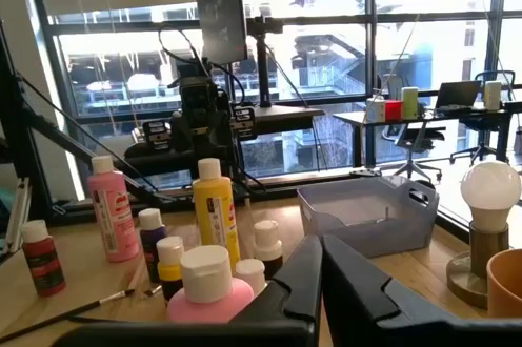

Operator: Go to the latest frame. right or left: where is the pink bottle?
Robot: left
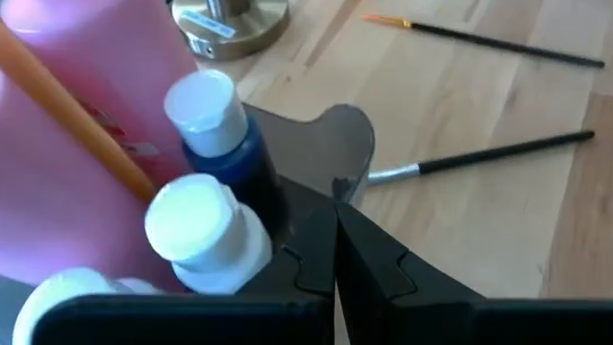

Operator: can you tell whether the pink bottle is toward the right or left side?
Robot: left
